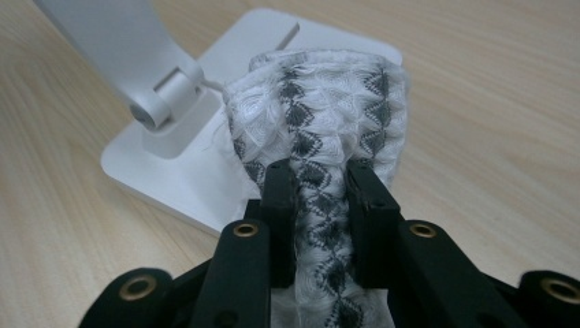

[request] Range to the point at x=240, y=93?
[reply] approximately 9.4 centimetres
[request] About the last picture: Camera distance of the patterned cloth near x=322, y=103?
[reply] approximately 8.3 centimetres
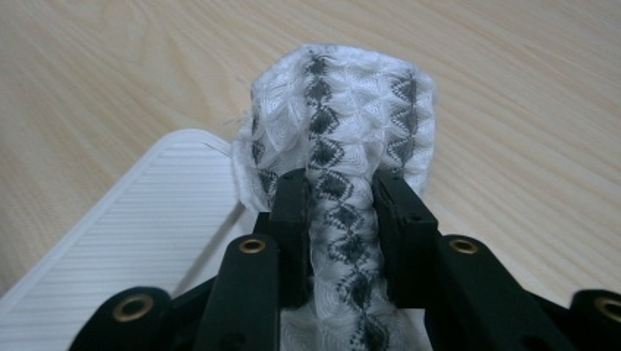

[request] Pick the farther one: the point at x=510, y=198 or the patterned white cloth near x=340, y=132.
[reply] the point at x=510, y=198
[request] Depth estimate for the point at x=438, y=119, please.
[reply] approximately 16.8 centimetres
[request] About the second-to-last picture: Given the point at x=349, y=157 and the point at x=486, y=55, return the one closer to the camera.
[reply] the point at x=349, y=157
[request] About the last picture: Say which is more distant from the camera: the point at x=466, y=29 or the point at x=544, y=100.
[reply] the point at x=466, y=29
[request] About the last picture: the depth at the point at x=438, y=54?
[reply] approximately 19.5 centimetres
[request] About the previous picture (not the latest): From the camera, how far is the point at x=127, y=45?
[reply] approximately 11.8 centimetres
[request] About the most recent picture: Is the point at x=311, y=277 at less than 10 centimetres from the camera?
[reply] yep
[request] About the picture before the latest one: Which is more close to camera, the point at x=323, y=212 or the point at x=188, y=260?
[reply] the point at x=323, y=212
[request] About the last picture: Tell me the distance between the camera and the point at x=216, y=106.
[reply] approximately 16.0 centimetres
